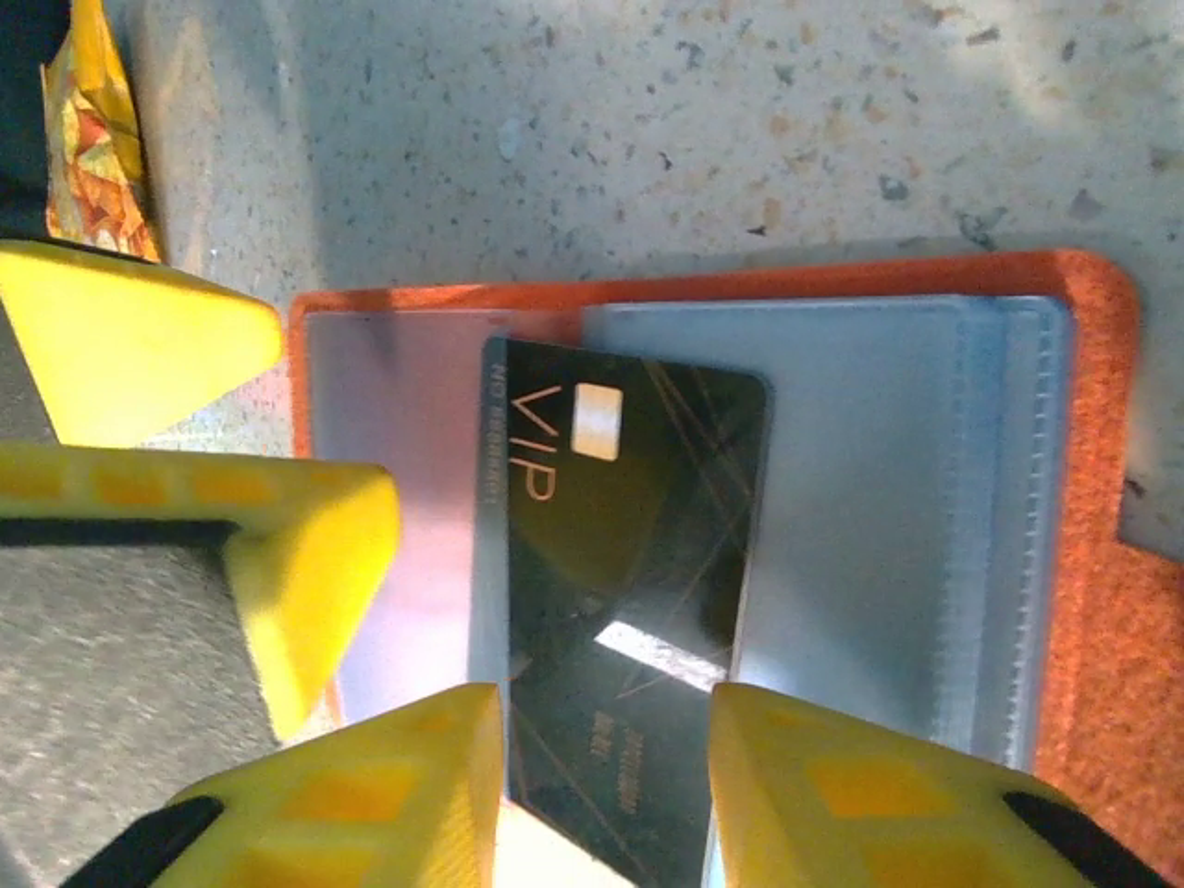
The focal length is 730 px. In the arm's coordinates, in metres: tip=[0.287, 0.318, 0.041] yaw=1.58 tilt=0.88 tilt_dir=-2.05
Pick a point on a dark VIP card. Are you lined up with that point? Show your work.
Dark VIP card: at (620, 576)
Where the gripper would land if lowered straight down: (692, 682)
Error right in the picture ≈ -0.013 m
Error up in the picture ≈ 0.013 m
Picture right, in the arm's axes = (cos(yaw), sin(yaw)) = (cos(1.58), sin(1.58)) = (-0.009, 1.000)
Picture up, in the arm's axes = (-sin(yaw), cos(yaw)) = (-1.000, -0.009)
Move = error right × picture right + error up × picture up = -0.013 × (-0.009, 1.000) + 0.013 × (-1.000, -0.009) = (-0.013, -0.013) m
Goal = tip + move = (0.287, 0.318) + (-0.013, -0.013) = (0.274, 0.305) m
Length of the move = √((-0.013)² + (-0.013)²) = 0.018 m
Lined up (within 0.02 m)? 0.018 < 0.02, so yes
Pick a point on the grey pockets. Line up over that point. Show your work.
Grey pockets: at (861, 520)
Where the gripper would land if lowered straight down: (692, 682)
Error right in the picture ≈ 0.024 m
Error up in the picture ≈ 0.027 m
Picture right, in the arm's axes = (cos(yaw), sin(yaw)) = (cos(1.58), sin(1.58)) = (-0.009, 1.000)
Picture up, in the arm's axes = (-sin(yaw), cos(yaw)) = (-1.000, -0.009)
Move = error right × picture right + error up × picture up = 0.024 × (-0.009, 1.000) + 0.027 × (-1.000, -0.009) = (-0.027, 0.024) m
Goal = tip + move = (0.287, 0.318) + (-0.027, 0.024) = (0.260, 0.342) m
Length of the move = √((-0.027)² + 0.024²) = 0.036 m
Already lined up (within 0.02 m)? 0.036 ≥ 0.02, so no
